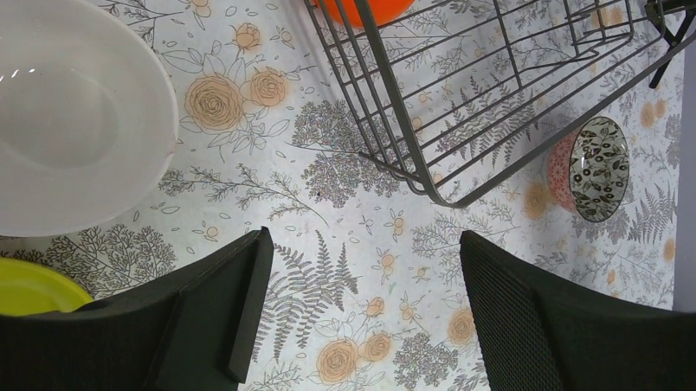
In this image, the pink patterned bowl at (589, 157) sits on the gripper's right.
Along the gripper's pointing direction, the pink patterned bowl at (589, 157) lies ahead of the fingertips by 239 millimeters.
